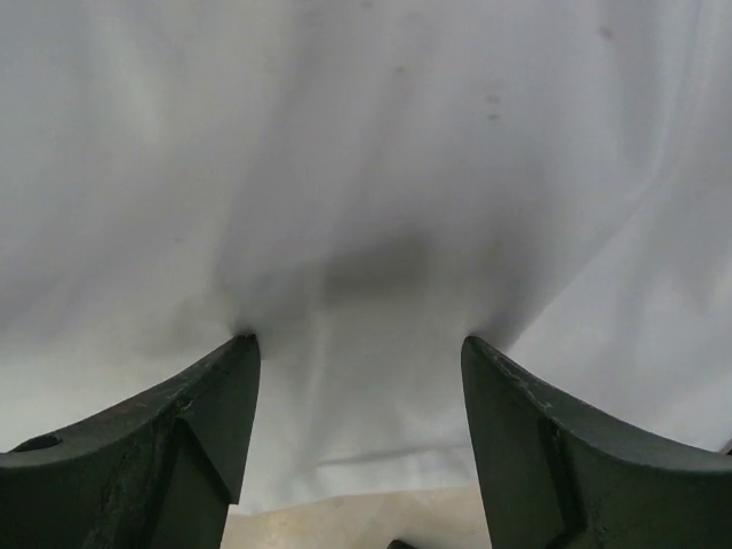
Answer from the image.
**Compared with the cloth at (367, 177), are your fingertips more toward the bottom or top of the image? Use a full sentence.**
The fingertips are nearer the bottom of the image than the cloth at (367, 177).

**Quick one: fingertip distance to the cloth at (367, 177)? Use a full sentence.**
From the end effector fingertips to the cloth it is 5.1 centimetres.

